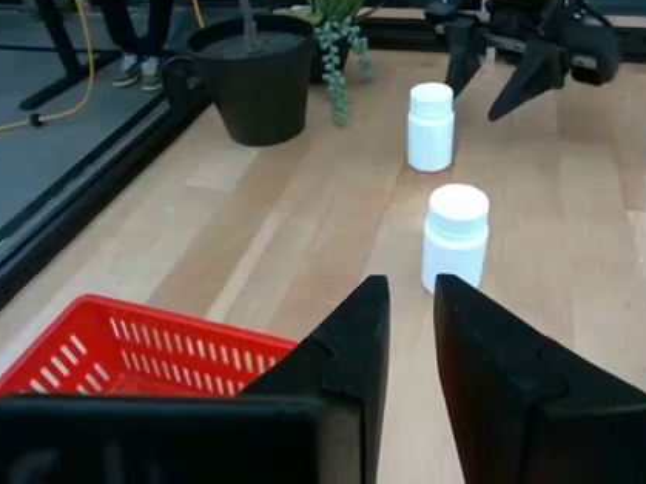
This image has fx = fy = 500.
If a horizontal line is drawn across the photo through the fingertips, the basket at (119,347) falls below it.
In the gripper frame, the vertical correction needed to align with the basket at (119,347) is 113mm down.
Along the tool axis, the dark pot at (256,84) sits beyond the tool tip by 353mm.
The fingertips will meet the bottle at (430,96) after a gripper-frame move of 53mm right, 5mm up and 318mm forward.
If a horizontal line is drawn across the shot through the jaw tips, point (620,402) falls below it.
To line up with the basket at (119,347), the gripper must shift left.
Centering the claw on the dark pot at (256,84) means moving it 95mm left and 12mm up.
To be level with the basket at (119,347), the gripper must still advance 141mm.
